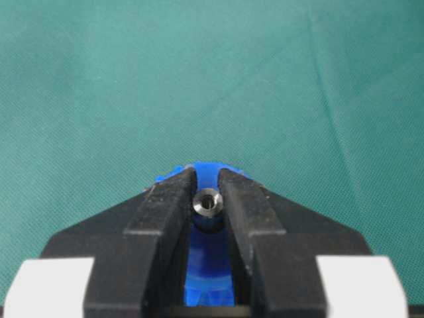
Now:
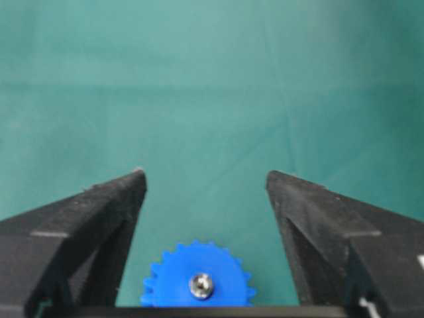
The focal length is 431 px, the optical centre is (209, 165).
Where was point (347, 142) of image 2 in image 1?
[384, 50]
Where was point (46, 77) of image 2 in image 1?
out of view
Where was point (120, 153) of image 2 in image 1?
[101, 65]
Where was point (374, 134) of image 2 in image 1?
[417, 40]
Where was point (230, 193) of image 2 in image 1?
[241, 111]
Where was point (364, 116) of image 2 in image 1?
[403, 20]
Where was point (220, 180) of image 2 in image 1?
[228, 96]
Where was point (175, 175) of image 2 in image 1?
[171, 91]
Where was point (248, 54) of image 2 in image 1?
out of view
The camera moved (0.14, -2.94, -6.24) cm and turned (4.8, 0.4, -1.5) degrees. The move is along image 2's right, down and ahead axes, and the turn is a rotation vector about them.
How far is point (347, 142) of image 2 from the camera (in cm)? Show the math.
In image 1: (384, 50)
Lens distortion: small
With the camera's turn undone = (384, 50) rotated by (-4.8, -0.4, 1.5) degrees = (380, 93)
Disparity in y = 93 − 142 = -49 px
Pixels from centre = 93 − 165 = -72 px
Depth = (focal length × move down − pixels from centre × move ahead) ÷ disparity = (431 × (-2.94) − (-72) × (-6.24)) ÷ (-49) = (-1267.14 − 449.28) ÷ (-49) = -1716.42 ÷ (-49) = 35.0 cm
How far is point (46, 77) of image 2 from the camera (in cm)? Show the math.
In image 1: out of view, so can't triangulate
Estimated depth ≈ 33.7 cm
